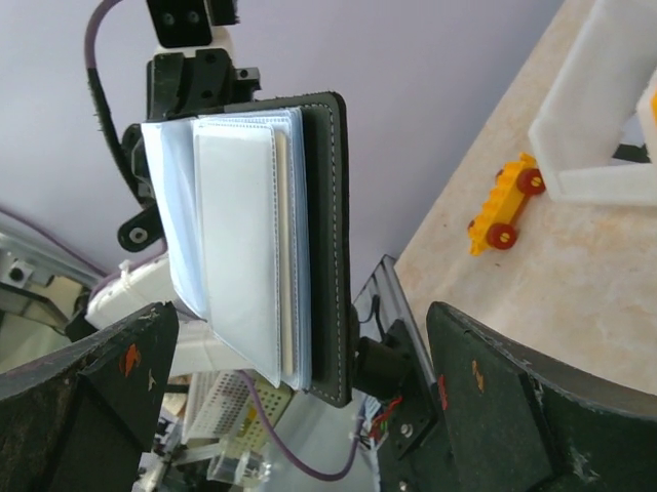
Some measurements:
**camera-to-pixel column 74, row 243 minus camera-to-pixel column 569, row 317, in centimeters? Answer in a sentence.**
The additional distance from the camera to pixel column 74, row 243, beyond pixel column 569, row 317, is 44.5 centimetres.

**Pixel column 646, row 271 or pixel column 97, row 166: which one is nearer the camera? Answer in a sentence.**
The nearer to the camera, of pixel column 646, row 271 and pixel column 97, row 166, is pixel column 646, row 271.

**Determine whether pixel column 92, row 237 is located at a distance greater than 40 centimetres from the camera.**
Yes

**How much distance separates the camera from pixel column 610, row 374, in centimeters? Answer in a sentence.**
The photo places pixel column 610, row 374 at a depth of 30.0 centimetres.

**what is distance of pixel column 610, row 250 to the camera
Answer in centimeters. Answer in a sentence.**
The scene depth at pixel column 610, row 250 is 34.7 centimetres.

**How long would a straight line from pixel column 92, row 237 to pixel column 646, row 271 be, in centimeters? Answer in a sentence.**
A string stretched from pixel column 92, row 237 to pixel column 646, row 271 would measure 81.2 centimetres.

